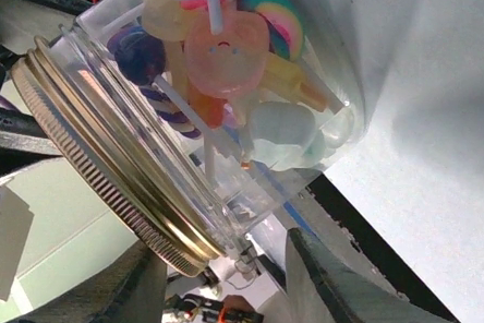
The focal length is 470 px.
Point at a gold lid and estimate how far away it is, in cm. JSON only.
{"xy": [72, 110], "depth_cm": 10.5}
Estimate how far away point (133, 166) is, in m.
0.105
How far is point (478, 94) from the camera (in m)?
0.085
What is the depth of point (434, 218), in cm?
13.5
